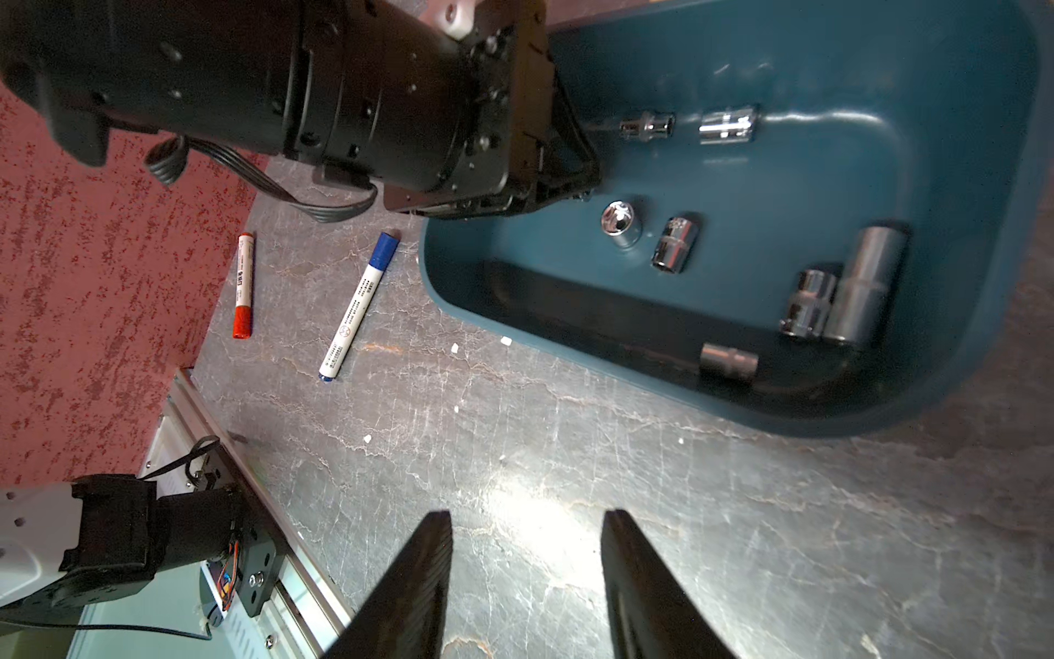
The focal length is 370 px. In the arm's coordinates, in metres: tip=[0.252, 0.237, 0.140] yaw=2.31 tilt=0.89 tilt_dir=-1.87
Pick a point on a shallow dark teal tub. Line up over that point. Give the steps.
Shallow dark teal tub: pixel (902, 94)
Where the gripper would land: (649, 482)
Gap right in the picture ~ 0.126 m
Gap up in the picture ~ 0.157 m
Picture right, in the arm's axes = (cos(yaw), sin(yaw)) = (cos(2.31), sin(2.31)) = (-0.674, 0.739)
Picture up, in the arm's axes = (-sin(yaw), cos(yaw)) = (-0.739, -0.674)
Move = gap right * picture right + gap up * picture up = 0.126 * (-0.674, 0.739) + 0.157 * (-0.739, -0.674) = (-0.201, -0.013) m
Goal = tip + move = (0.252, 0.237) + (-0.201, -0.013) = (0.051, 0.224) m
Length of the move = sqrt((-0.201)**2 + (-0.013)**2) = 0.201 m
Lined up already (within 0.02 m)? 0.201 >= 0.02, so no
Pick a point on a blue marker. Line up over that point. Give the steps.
Blue marker: pixel (386, 243)
Where the gripper would land: (649, 482)
Gap right in the picture ~ -0.220 m
Gap up in the picture ~ 0.183 m
Picture right, in the arm's axes = (cos(yaw), sin(yaw)) = (cos(2.31), sin(2.31)) = (-0.674, 0.739)
Picture up, in the arm's axes = (-sin(yaw), cos(yaw)) = (-0.739, -0.674)
Move = gap right * picture right + gap up * picture up = -0.220 * (-0.674, 0.739) + 0.183 * (-0.739, -0.674) = (0.013, -0.286) m
Goal = tip + move = (0.252, 0.237) + (0.013, -0.286) = (0.265, -0.049) m
Length of the move = sqrt(0.013**2 + (-0.286)**2) = 0.286 m
Lined up already (within 0.02 m)? 0.286 >= 0.02, so no
